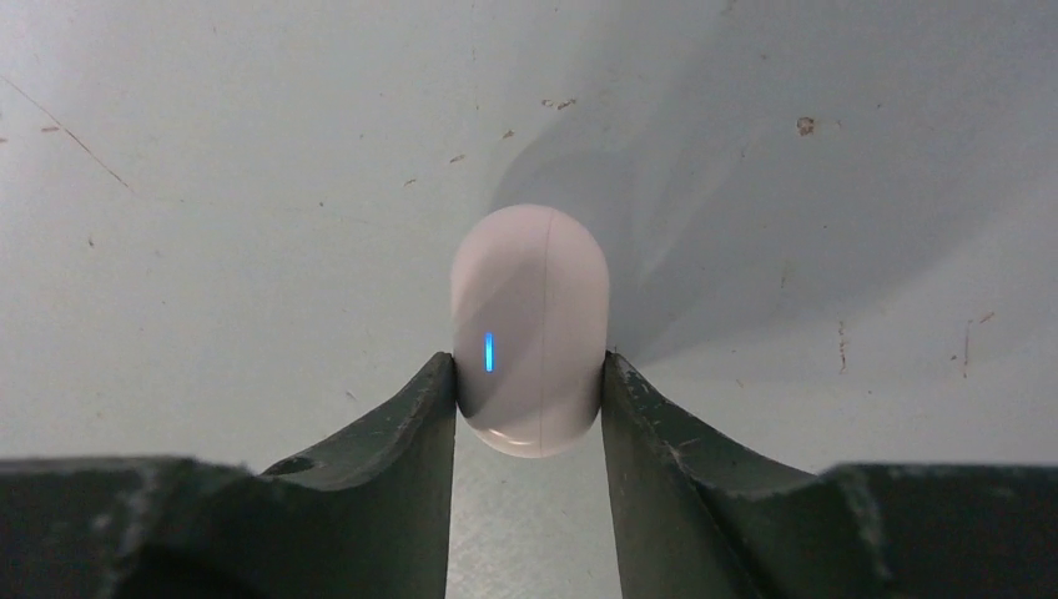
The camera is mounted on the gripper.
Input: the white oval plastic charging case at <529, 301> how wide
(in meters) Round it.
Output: Looks like 0.04 m.
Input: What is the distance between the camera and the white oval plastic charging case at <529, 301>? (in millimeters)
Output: Approximately 124 mm.
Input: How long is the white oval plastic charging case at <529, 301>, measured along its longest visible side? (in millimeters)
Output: Around 62 mm long.
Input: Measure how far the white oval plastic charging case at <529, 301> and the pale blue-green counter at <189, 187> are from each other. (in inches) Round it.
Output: roughly 4 in
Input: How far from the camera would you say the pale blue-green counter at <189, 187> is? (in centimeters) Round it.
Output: About 16 cm from the camera.
